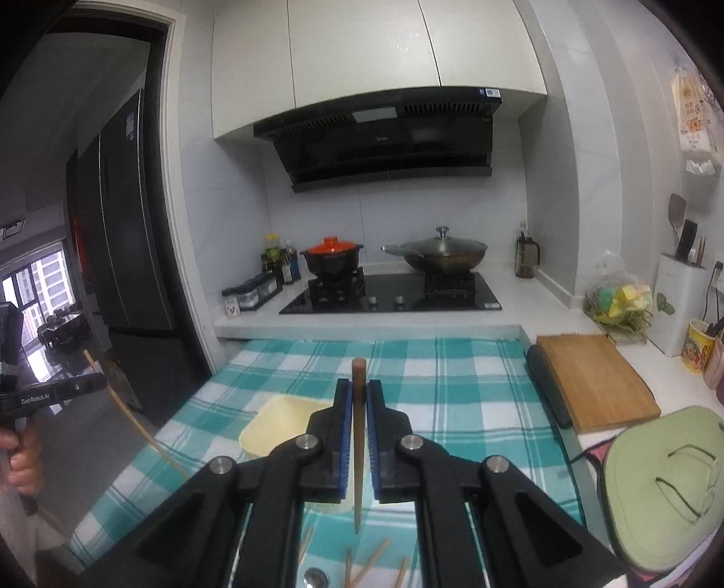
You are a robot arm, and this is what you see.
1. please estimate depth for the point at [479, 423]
Depth: 45.9 centimetres.
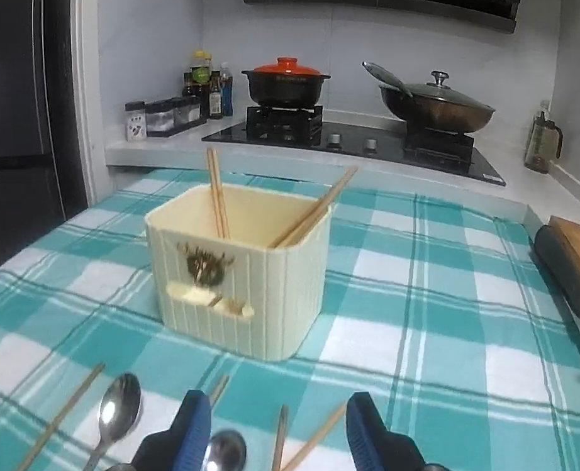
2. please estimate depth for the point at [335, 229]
Depth: 62.7 centimetres.
